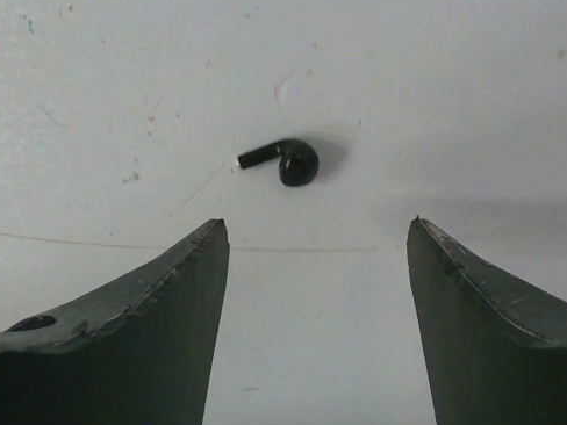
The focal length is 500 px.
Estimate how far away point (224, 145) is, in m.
0.195
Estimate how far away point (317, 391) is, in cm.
21.9
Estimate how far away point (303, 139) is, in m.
0.192
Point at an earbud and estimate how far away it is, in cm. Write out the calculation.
Location: (295, 152)
Endpoints: (257, 148), (316, 171)
Size in pixels = sqrt((316 - 257)^2 + (171 - 148)^2) = 63 px
Actual size ≈ 2.5 cm
Distance from the camera = focal length * actual size / size in pixels = 500 * 2.5 / 63 = 19.8 cm
